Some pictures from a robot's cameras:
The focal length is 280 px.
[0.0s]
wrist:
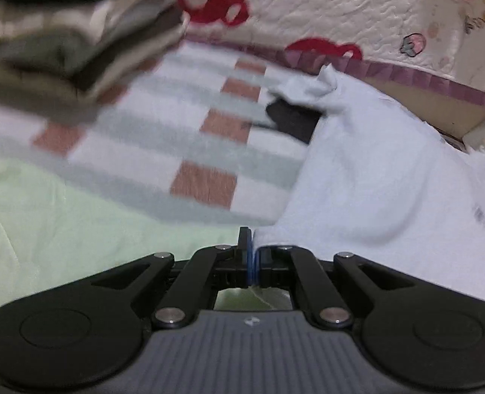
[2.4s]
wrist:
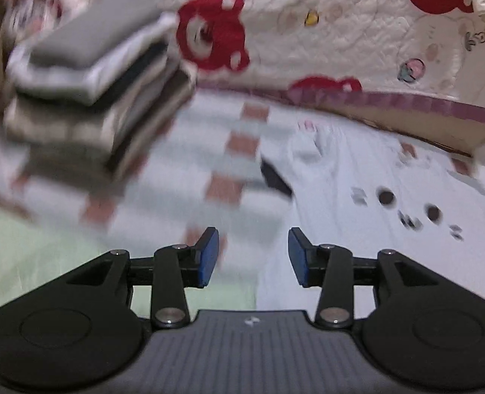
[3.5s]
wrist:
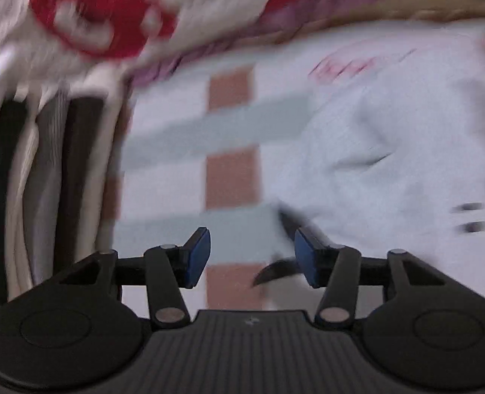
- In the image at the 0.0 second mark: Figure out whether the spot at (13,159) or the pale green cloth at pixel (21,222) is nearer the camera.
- The pale green cloth at pixel (21,222).
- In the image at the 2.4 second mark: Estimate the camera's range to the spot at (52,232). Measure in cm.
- 42.2 centimetres.
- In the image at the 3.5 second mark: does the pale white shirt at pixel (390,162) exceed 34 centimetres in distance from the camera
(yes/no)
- No.
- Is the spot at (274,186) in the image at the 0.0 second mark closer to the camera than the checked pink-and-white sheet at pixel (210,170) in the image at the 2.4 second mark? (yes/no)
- Yes.
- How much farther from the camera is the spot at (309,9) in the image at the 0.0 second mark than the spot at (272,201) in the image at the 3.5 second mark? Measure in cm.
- 24.8 centimetres.
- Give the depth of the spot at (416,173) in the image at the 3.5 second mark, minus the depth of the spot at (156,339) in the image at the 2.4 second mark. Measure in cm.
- 18.5 centimetres.
